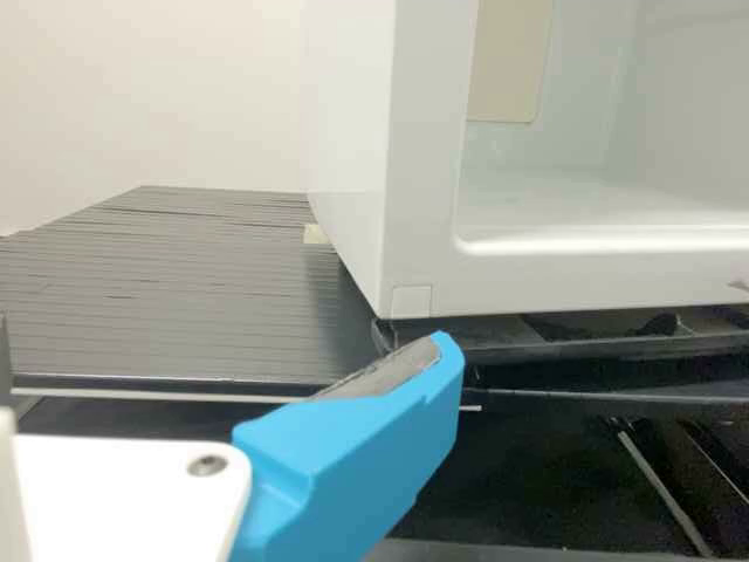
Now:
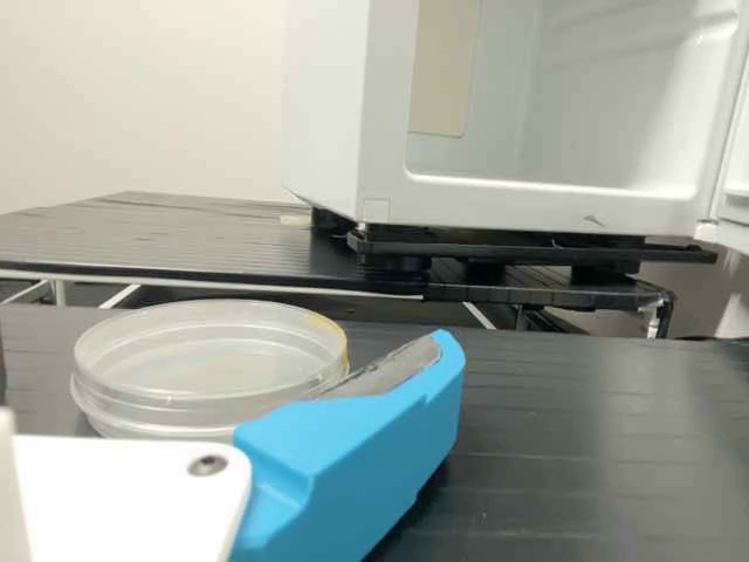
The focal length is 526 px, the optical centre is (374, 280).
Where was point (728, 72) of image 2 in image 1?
out of view
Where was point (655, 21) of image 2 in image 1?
out of view
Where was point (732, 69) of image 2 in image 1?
out of view
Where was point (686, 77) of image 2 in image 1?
out of view
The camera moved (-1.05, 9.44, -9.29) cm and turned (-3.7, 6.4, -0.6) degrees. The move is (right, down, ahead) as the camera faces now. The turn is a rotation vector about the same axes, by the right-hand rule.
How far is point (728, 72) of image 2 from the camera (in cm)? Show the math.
Same point in image 1: out of view, so can't triangulate
Depth ≈ 41.2 cm
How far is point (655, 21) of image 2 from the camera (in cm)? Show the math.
Same point in image 1: out of view, so can't triangulate
Depth ≈ 46.9 cm
